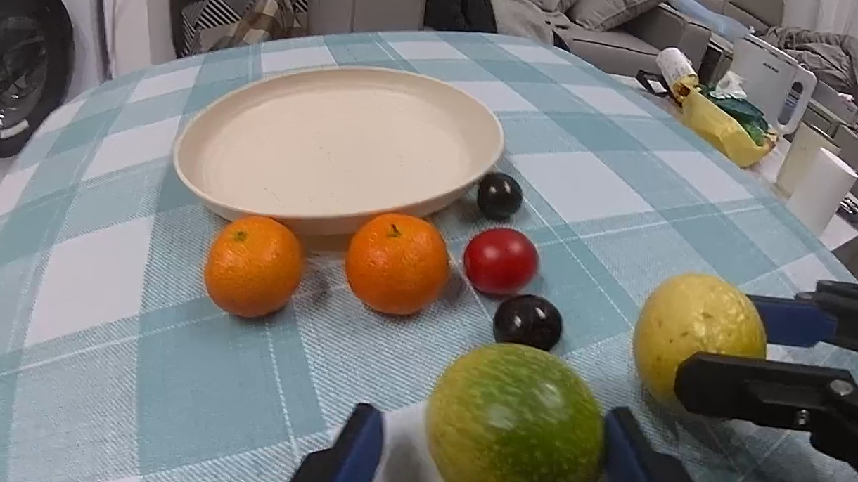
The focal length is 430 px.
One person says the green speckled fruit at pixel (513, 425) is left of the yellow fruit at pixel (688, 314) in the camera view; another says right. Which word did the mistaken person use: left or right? right
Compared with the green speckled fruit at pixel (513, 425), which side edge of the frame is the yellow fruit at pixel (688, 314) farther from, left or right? left
